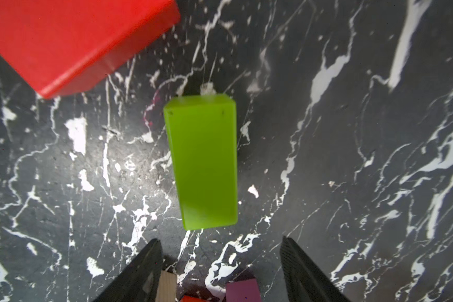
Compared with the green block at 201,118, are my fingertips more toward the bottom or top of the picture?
bottom

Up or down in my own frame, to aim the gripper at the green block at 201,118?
up

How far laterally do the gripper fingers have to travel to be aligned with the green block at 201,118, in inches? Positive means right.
-0.6

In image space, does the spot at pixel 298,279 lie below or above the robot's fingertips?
below

